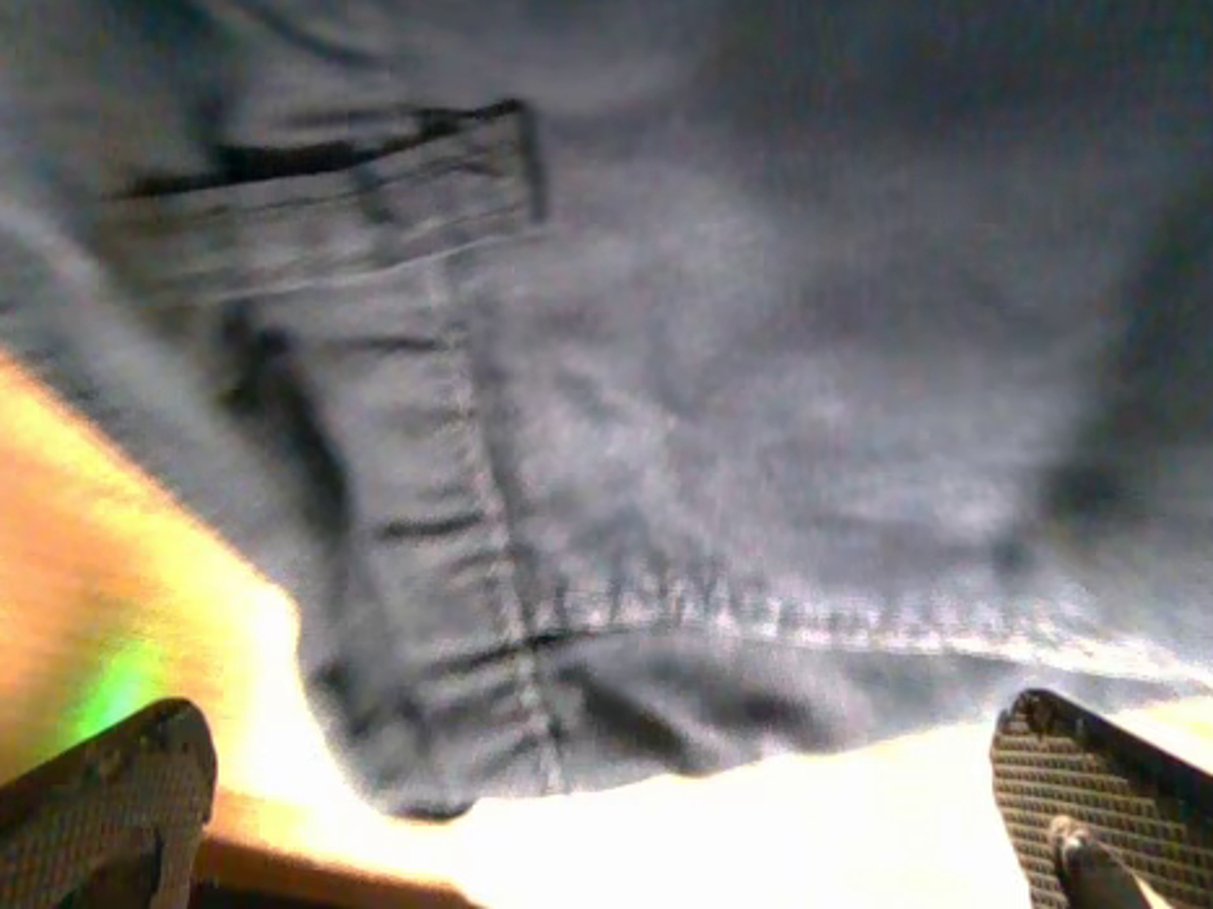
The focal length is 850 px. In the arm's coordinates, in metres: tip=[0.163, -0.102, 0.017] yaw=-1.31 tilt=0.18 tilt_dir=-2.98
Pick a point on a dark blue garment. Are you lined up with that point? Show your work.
Dark blue garment: pixel (803, 312)
Going straight down, the gripper lands at: (600, 570)
Error right in the image ≈ 0.023 m
Error up in the image ≈ 0.039 m
Image right, in the arm's axes = (cos(yaw), sin(yaw)) = (cos(-1.31), sin(-1.31)) = (0.258, -0.966)
Image up, in the arm's axes = (-sin(yaw), cos(yaw)) = (0.966, 0.258)
Move = error right × image right + error up × image up = 0.023 × (0.258, -0.966) + 0.039 × (0.966, 0.258) = (0.044, -0.012) m
Target = tip + move = (0.163, -0.102) + (0.044, -0.012) = (0.207, -0.114) m
Length of the move = √(0.044² + (-0.012)²) = 0.046 m
Lined up (within 0.02 m)? 0.046 ≥ 0.02, so no
